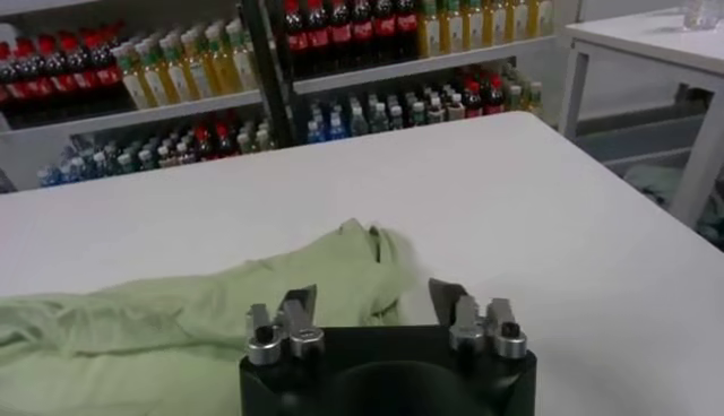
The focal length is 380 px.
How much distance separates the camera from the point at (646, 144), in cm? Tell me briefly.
Approximately 200.8 cm.
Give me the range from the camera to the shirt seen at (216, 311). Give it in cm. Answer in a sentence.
It's 33.9 cm away.
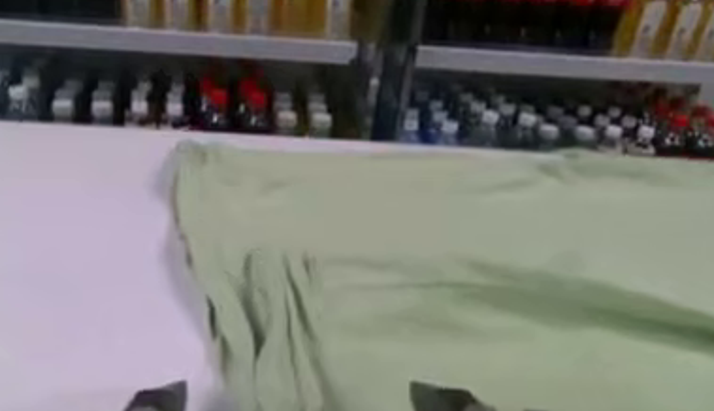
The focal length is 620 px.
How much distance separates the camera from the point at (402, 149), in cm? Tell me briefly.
Approximately 51.8 cm.
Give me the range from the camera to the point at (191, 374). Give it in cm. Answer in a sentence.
It's 24.9 cm away.
